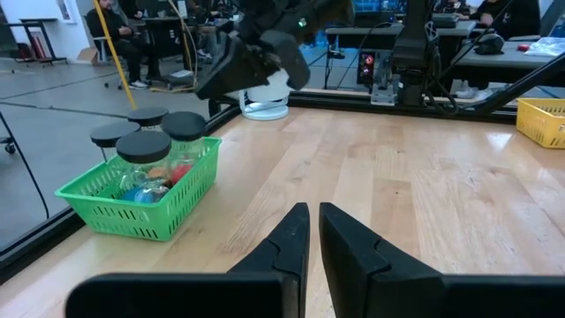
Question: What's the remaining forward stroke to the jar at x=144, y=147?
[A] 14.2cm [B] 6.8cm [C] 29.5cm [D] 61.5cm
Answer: [A] 14.2cm

